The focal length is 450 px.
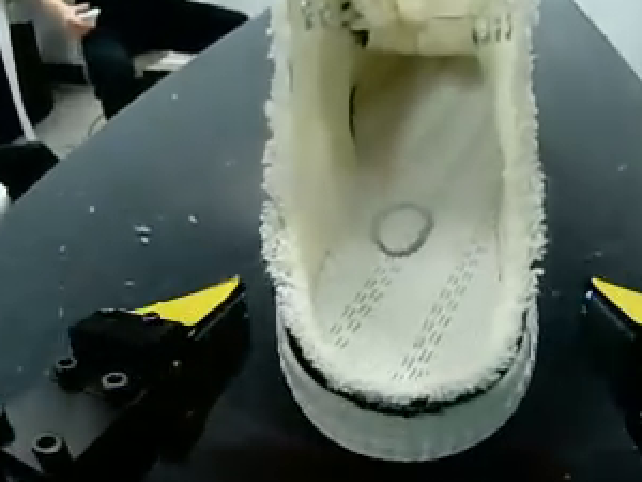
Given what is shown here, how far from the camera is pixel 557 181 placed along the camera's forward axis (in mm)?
202

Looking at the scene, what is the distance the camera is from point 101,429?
0.202ft

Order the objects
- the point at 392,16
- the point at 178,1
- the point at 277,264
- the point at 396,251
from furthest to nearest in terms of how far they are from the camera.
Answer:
the point at 178,1 → the point at 392,16 → the point at 396,251 → the point at 277,264

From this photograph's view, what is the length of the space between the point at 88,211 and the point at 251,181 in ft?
0.292

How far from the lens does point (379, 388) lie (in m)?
0.090

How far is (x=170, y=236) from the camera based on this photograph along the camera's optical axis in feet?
0.644

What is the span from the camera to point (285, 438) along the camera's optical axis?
129 mm

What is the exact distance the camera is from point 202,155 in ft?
0.795

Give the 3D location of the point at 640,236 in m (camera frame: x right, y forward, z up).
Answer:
(0.141, 0.167, -0.005)

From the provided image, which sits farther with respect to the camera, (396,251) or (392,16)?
(392,16)

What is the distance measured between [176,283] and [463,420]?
119 millimetres

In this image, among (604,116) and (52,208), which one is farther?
(604,116)

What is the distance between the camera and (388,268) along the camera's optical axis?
0.522ft

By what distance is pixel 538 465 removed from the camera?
11.0 cm

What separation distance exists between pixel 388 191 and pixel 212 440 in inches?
4.84

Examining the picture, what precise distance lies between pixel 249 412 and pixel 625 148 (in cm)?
23.8

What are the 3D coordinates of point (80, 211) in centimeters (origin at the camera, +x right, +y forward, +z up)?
(-12.6, 21.3, 0.8)

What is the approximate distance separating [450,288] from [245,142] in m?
0.150

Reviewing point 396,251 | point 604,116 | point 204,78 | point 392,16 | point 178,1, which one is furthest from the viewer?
point 178,1

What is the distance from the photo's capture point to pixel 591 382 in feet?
0.412

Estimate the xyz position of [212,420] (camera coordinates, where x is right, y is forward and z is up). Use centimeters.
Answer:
(-3.6, 13.4, -5.8)

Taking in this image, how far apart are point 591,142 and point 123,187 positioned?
0.867 ft

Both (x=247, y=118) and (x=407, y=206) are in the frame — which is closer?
(x=407, y=206)
